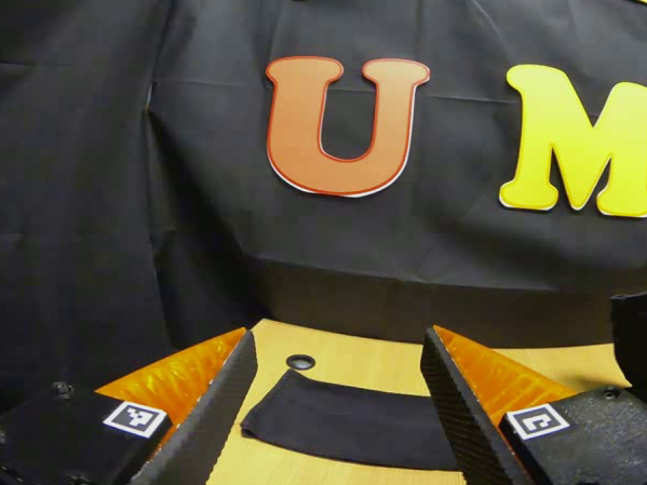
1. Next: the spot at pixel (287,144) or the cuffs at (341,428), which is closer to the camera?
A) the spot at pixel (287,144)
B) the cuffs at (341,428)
B)
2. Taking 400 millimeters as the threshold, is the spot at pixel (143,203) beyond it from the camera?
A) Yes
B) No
A)
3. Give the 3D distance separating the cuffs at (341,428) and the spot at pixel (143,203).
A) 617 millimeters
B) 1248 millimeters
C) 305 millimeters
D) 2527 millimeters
A)
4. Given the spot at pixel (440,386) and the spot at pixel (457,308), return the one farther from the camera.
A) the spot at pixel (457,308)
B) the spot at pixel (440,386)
A)
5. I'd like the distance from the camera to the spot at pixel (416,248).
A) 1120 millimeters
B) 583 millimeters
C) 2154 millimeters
B)
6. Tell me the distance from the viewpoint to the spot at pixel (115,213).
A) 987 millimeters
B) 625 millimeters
B)
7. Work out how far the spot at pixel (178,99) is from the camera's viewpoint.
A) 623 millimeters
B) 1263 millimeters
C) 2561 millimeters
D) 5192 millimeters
A)
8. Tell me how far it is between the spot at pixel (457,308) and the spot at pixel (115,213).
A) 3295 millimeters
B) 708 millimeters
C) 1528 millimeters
B)
